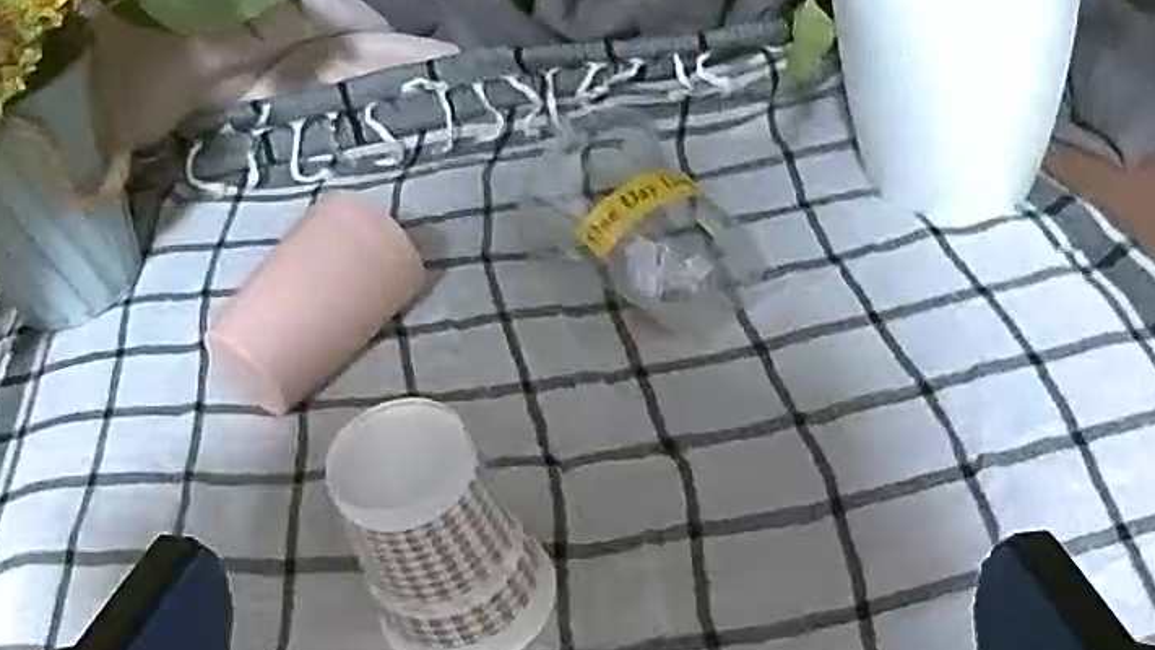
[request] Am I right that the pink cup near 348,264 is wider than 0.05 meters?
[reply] Yes
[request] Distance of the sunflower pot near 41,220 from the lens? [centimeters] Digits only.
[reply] 53.8
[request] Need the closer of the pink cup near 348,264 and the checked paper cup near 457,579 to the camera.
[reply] checked paper cup
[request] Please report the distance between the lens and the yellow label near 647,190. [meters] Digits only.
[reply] 0.491
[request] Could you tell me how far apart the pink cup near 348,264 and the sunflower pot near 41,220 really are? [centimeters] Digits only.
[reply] 21.2
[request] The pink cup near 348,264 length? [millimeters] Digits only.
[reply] 119
